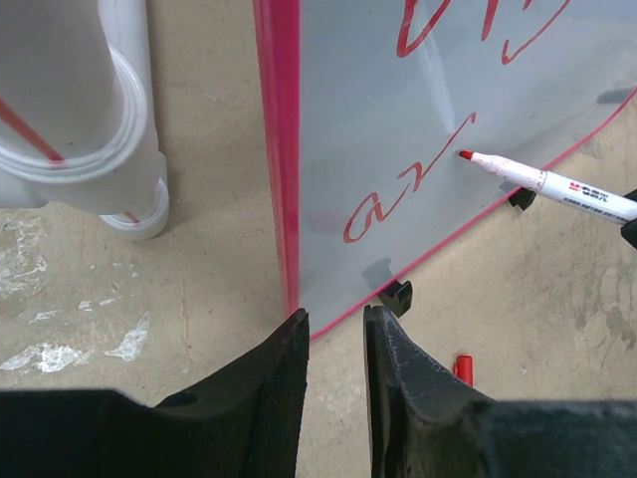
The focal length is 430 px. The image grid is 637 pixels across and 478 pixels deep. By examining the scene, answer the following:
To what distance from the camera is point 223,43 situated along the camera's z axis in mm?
296

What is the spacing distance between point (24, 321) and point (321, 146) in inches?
8.62

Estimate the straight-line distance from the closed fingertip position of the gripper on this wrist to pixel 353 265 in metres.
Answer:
0.06

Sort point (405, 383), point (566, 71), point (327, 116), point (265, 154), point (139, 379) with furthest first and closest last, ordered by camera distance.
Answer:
1. point (265, 154)
2. point (139, 379)
3. point (566, 71)
4. point (327, 116)
5. point (405, 383)

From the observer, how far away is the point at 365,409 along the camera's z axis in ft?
0.97

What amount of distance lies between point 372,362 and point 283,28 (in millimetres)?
71

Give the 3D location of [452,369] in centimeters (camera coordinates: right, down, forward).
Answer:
(10.4, 10.1, 32.0)

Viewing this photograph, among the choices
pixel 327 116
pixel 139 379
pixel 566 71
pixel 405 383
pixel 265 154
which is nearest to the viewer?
pixel 405 383

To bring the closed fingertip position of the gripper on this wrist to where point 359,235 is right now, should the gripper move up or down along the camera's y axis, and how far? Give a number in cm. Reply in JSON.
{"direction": "up", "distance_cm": 2.7}

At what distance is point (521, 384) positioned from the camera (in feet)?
1.11

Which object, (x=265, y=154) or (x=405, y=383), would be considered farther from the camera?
(x=265, y=154)

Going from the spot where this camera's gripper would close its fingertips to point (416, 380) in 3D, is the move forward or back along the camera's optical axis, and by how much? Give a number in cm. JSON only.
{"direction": "back", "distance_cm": 6.7}

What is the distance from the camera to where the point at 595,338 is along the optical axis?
36.8 cm

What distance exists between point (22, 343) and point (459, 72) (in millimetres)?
254

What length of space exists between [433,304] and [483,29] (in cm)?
24.1

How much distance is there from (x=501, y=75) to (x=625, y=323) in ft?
1.20

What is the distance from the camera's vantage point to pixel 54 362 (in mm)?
246

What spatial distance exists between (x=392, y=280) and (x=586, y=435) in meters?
0.26

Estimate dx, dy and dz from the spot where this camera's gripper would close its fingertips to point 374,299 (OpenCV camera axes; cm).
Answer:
(3.2, 1.8, 15.7)

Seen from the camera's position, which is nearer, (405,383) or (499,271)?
(405,383)

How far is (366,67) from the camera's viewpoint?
3.70 inches

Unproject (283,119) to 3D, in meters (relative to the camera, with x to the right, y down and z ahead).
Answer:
(-0.007, -0.025, 0.091)

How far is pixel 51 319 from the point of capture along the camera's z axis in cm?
24.8

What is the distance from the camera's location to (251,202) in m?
0.29

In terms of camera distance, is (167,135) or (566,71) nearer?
(566,71)

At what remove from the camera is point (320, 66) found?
0.09 meters

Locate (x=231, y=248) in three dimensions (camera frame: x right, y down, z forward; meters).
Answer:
(-0.055, 0.006, 0.282)
